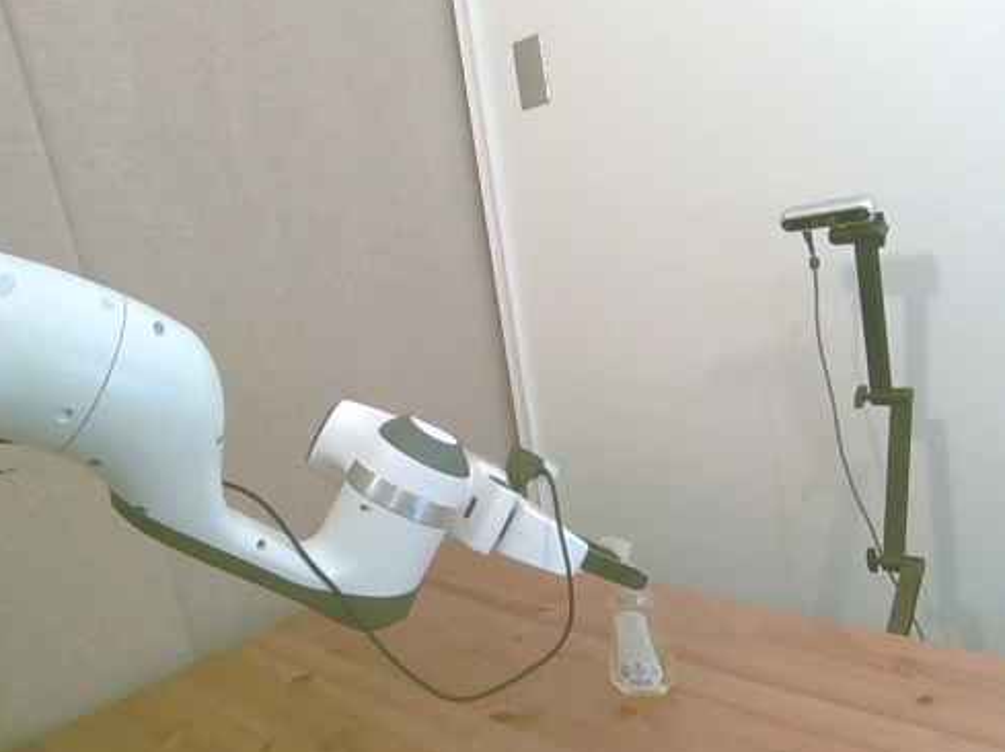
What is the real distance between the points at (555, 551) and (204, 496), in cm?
30.7
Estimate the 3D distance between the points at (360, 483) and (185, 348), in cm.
18.8
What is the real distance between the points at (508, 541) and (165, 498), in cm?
29.4
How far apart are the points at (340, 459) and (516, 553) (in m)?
0.175
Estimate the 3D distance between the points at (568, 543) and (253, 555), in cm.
27.1
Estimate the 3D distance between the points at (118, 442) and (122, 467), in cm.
2.2
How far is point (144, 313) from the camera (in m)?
0.496
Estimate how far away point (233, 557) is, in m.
0.580
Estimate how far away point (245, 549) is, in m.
0.583
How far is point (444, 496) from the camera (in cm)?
66.6
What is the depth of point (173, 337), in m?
0.502
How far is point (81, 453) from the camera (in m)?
0.487
